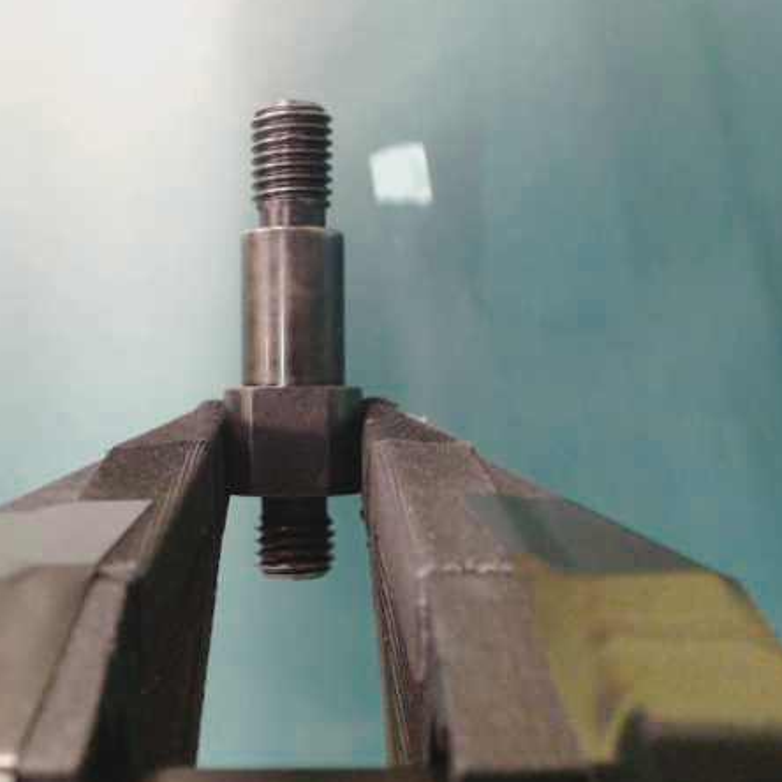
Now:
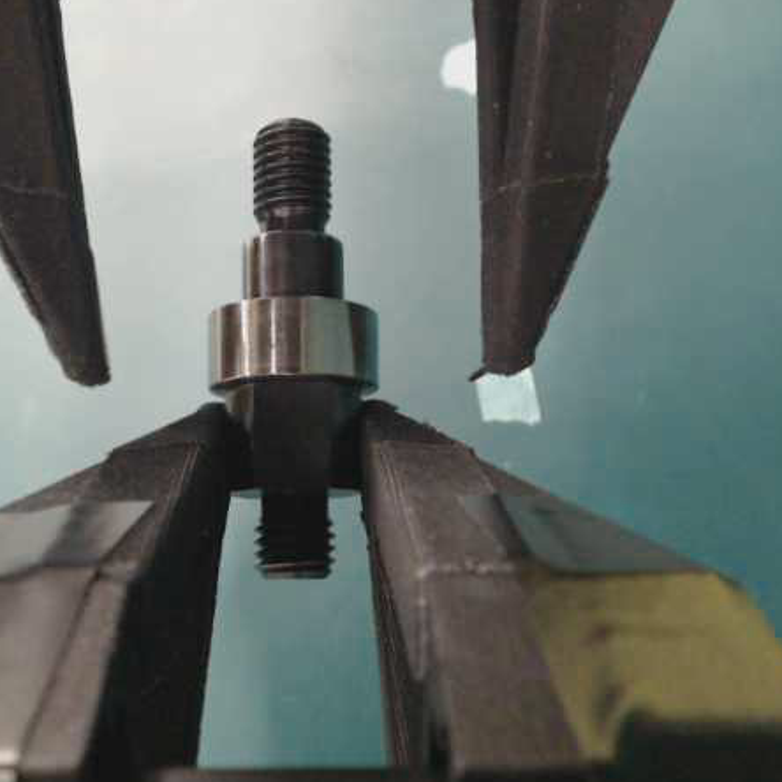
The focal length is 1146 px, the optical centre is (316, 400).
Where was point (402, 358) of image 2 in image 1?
hidden
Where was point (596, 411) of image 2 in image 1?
[486, 196]
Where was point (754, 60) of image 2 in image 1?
out of view
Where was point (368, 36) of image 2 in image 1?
out of view
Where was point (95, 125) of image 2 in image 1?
out of view
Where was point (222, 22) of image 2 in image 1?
out of view
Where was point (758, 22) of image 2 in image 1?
out of view
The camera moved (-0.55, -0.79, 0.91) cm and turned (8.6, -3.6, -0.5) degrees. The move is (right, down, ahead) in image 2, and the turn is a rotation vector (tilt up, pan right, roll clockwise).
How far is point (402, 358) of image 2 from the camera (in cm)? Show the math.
In image 1: hidden, so can't triangulate
Depth ≈ 23.4 cm
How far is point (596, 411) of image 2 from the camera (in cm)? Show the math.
In image 1: (486, 196)
Lens distortion: small
With the camera's turn undone = (486, 196) rotated by (-8.6, 3.6, 0.5) degrees = (558, 371)
Shift in y = 371 - 411 = -40 px
Pixels from centre = 371 - 400 = -29 px
Depth = (focal length · move down - pixels from centre · move ahead) / shift = (1146 · (-0.79) - (-29) · 0.91) / (-40) = (-905.34 - (-26.39)) / (-40) = -878.95 / (-40) = 22.0 cm
